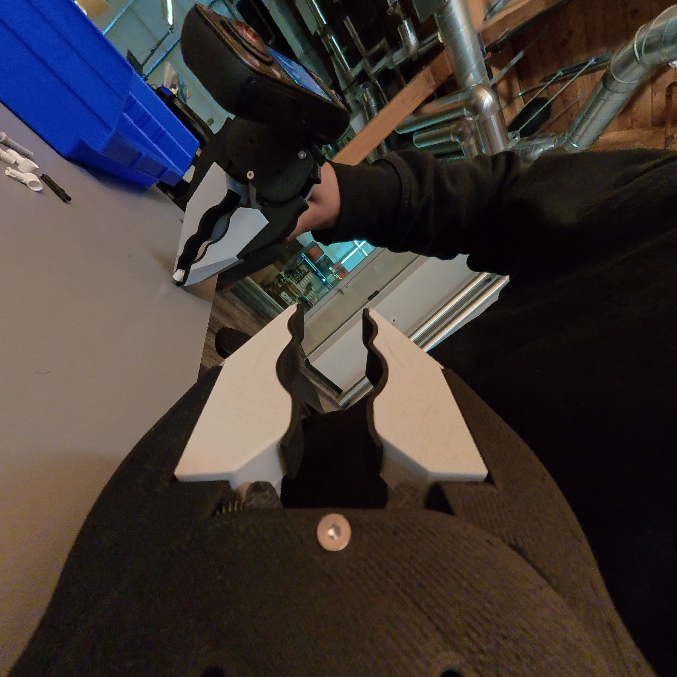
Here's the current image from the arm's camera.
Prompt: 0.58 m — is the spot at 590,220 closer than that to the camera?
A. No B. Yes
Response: B

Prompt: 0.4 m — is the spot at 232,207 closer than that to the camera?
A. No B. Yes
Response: B

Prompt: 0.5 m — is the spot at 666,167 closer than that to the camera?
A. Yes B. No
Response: A

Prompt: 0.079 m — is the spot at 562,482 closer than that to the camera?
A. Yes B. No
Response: B

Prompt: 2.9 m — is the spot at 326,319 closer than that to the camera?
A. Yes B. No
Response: B

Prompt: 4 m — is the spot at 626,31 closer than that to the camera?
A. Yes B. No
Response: A

